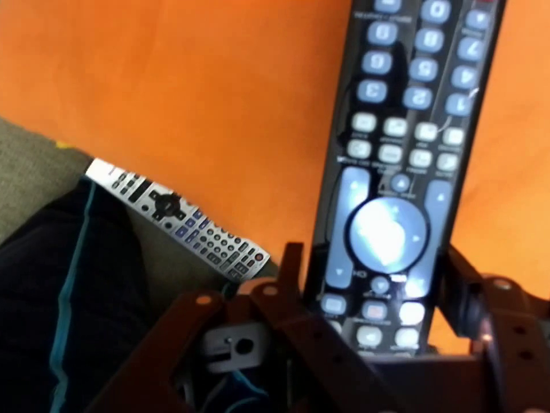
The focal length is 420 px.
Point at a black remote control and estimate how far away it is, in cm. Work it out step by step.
Location: (393, 172)
Opposite edges: (326, 155), (462, 184)
Size in pixels = sqrt((462 - 326)^2 + (184 - 155)^2) = 139 px
Real size ≈ 4.5 cm
Distance = focal length * real size / size in pixels = 420 * 4.5 / 139 = 13.6 cm
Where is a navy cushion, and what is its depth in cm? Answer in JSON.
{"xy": [29, 275], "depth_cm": 30.6}
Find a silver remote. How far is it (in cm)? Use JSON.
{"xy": [178, 221], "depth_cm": 39.8}
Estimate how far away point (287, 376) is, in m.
0.105
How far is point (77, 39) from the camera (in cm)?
19.4
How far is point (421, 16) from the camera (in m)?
0.121
